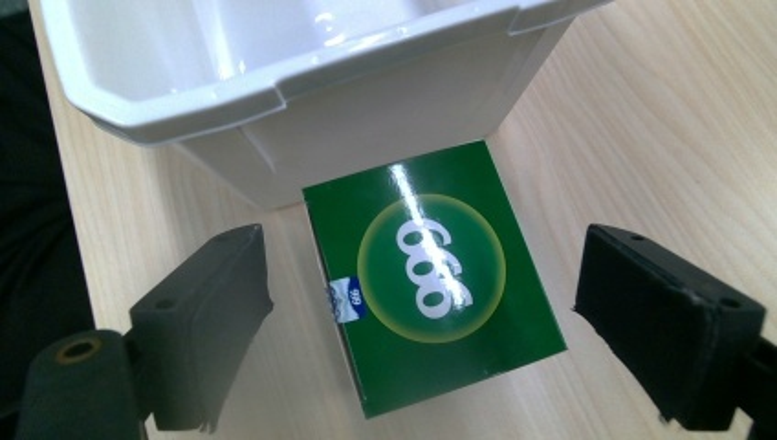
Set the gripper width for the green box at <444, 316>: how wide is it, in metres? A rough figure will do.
about 0.07 m

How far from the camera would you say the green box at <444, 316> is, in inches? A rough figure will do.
about 6 in

